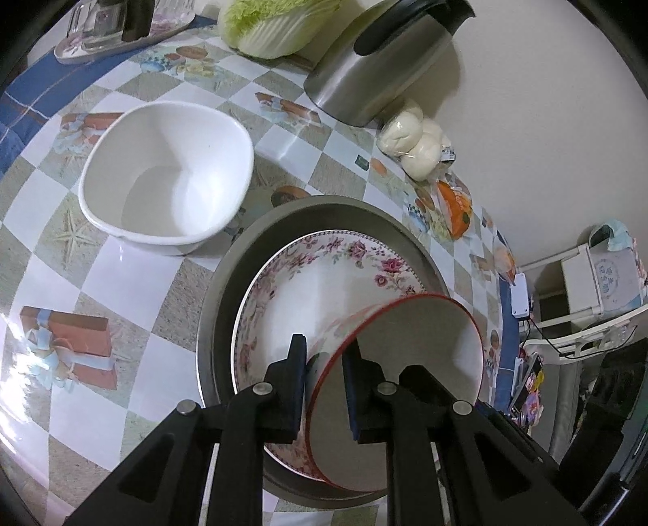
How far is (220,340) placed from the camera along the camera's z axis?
113 mm

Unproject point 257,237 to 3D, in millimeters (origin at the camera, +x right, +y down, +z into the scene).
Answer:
(-38, -24, 139)

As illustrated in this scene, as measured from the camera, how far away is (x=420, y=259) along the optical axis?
0.742 feet

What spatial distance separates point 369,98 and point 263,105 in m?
0.146

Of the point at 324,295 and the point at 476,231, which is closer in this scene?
the point at 324,295

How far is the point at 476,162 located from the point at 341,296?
0.479m

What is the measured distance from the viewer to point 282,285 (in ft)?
0.530

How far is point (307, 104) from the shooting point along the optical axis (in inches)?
11.16

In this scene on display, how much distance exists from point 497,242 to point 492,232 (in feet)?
0.108

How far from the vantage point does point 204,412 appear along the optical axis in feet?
0.229

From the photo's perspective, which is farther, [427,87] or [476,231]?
[476,231]

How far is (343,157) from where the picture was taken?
28.3 cm

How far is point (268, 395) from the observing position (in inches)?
2.98

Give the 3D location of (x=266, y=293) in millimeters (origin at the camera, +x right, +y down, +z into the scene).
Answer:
(-34, 9, 149)

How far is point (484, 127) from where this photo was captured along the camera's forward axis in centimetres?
34.8

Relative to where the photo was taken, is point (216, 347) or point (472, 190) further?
point (472, 190)

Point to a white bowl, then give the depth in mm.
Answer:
(165, 174), 165 mm

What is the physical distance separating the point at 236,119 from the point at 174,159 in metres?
0.093
